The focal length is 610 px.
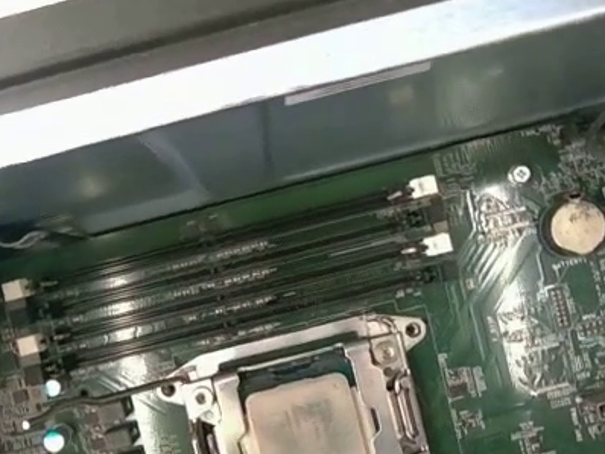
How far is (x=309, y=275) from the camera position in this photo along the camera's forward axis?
224mm

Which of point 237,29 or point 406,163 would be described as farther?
point 406,163

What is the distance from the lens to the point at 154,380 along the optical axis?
0.219 meters

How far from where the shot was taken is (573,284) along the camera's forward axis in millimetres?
230

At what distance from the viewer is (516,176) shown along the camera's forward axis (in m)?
0.230

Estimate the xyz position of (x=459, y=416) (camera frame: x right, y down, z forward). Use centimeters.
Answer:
(5.9, 7.1, 22.4)

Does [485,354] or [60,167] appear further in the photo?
[485,354]

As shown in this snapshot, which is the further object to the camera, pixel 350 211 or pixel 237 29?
pixel 350 211

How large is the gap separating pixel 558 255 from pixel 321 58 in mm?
180

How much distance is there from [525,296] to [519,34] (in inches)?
6.50

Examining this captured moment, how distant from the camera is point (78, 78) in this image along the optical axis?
77 mm

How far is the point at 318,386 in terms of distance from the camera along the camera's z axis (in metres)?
0.214

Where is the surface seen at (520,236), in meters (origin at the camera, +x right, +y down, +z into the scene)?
(0.081, 0.004, 0.230)

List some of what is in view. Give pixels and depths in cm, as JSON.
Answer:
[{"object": "cpu cover", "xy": [397, 416], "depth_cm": 21.7}, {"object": "coin battery", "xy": [572, 223], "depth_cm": 22.6}]

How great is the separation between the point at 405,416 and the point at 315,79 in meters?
0.167

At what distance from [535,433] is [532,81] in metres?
0.133

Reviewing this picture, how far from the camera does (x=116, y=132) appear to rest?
0.255 feet

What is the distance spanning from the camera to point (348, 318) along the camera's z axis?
0.223 m
